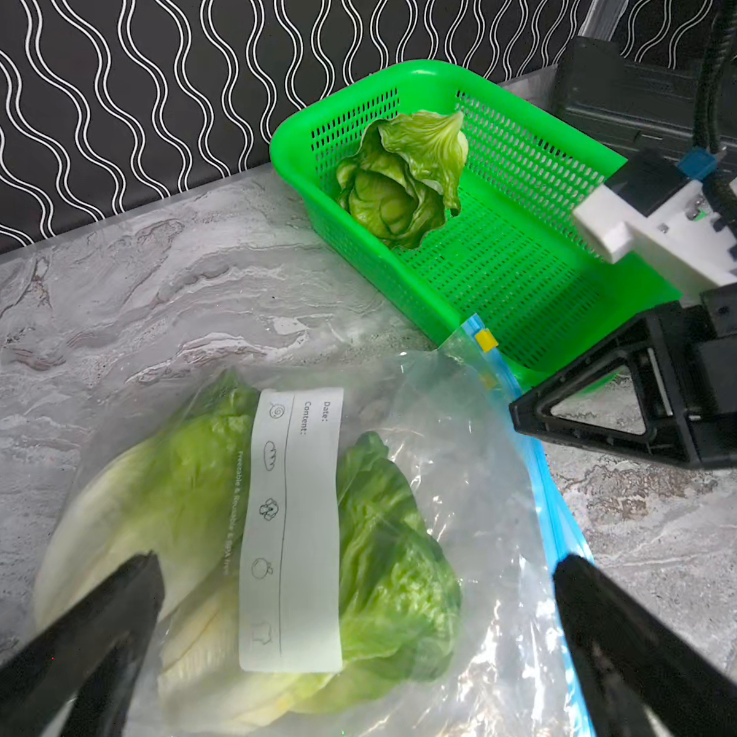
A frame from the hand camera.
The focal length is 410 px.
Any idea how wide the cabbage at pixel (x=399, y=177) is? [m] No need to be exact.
Approx. 0.12 m.
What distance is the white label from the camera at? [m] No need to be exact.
Approx. 0.23 m.
